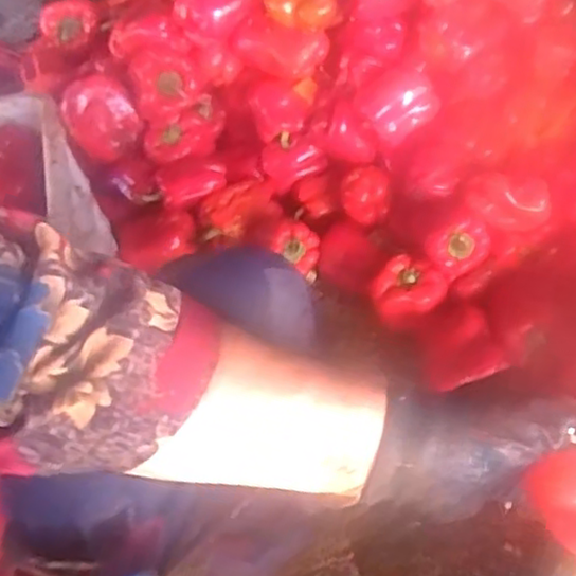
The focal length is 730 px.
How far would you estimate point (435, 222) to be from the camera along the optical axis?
2.669ft

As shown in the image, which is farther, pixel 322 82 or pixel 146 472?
pixel 322 82

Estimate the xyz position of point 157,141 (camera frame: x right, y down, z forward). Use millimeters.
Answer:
(-176, -205, 1014)

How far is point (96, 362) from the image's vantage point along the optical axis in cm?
33.7

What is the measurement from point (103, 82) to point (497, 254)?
58.7 cm

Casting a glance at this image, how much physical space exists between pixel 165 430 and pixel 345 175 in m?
0.624

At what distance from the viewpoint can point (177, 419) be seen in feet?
1.151

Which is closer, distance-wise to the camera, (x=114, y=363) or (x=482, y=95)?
(x=114, y=363)

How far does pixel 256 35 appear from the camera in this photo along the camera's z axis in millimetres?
962

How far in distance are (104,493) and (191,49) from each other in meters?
0.751

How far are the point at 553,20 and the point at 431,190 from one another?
0.881 ft

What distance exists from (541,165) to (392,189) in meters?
0.187

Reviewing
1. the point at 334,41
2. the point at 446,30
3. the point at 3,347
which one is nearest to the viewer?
the point at 3,347

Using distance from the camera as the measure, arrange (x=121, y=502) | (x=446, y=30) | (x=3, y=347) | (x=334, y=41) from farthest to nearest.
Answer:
1. (x=334, y=41)
2. (x=446, y=30)
3. (x=121, y=502)
4. (x=3, y=347)

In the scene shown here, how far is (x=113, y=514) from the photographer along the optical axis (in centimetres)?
41.1

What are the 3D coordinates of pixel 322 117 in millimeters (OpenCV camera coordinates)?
(48, -234, 968)

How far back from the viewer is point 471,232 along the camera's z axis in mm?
801

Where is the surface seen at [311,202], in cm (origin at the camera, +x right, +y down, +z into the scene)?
(3.5, -11.8, 98.0)

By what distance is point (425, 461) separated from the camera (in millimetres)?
362

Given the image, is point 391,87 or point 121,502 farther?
point 391,87

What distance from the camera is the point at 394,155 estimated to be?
0.917 m

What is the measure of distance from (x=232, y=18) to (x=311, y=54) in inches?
4.55

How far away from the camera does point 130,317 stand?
1.139 feet
